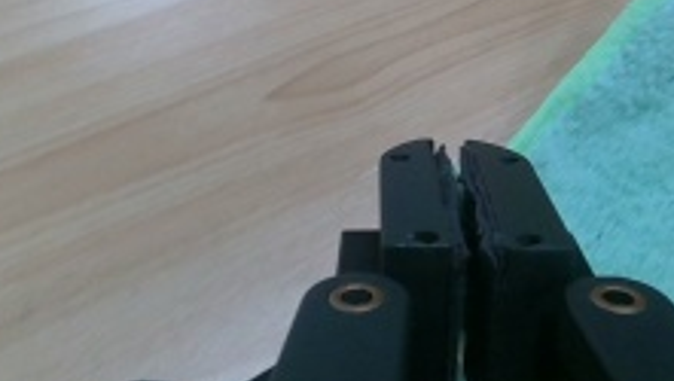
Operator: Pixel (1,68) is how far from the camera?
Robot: 0.199 m
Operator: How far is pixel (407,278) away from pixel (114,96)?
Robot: 0.136 m
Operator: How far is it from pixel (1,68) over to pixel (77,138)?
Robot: 0.034 m
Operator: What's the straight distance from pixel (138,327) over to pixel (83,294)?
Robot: 0.016 m
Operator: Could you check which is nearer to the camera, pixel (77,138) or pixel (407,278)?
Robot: pixel (407,278)
